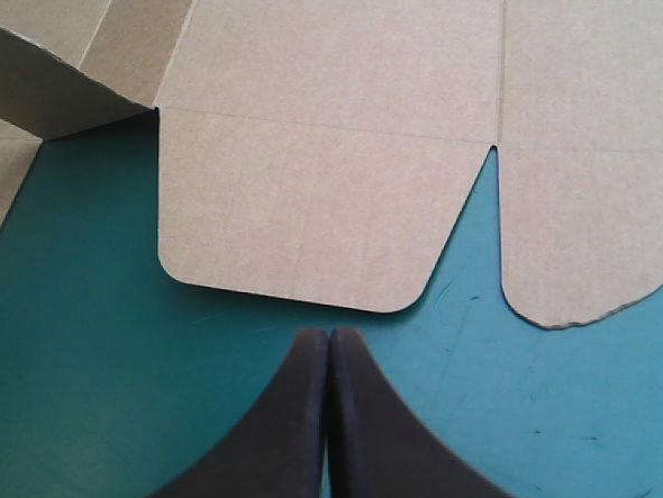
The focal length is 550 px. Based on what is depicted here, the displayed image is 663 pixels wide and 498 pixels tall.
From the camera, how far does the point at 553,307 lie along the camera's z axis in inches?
9.62

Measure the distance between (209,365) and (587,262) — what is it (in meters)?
0.18

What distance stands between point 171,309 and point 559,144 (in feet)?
0.69

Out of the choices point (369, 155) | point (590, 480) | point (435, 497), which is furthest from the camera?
point (369, 155)

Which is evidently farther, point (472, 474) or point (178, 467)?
point (178, 467)

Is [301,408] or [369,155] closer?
[301,408]

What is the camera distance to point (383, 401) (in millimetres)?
89

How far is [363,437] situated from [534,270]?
195mm

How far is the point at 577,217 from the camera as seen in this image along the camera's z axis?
261mm

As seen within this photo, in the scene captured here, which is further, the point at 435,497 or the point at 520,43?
the point at 520,43

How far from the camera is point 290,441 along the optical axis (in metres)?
0.08

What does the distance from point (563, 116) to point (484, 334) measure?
125 mm

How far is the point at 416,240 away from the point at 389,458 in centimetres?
20.1

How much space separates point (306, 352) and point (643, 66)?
27.6 centimetres

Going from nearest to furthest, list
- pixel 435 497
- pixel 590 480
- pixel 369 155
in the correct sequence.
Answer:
pixel 435 497 → pixel 590 480 → pixel 369 155

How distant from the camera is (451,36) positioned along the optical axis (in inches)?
12.89

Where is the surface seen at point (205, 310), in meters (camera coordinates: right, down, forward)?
(-0.063, 0.030, 0.275)

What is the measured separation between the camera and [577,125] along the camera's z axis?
284mm

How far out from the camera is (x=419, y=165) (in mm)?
288

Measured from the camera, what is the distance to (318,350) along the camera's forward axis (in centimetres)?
10.6

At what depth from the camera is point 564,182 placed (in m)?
0.27

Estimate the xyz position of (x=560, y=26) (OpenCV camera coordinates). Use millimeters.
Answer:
(130, -126, 315)

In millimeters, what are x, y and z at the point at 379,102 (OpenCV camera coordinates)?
(27, -82, 310)
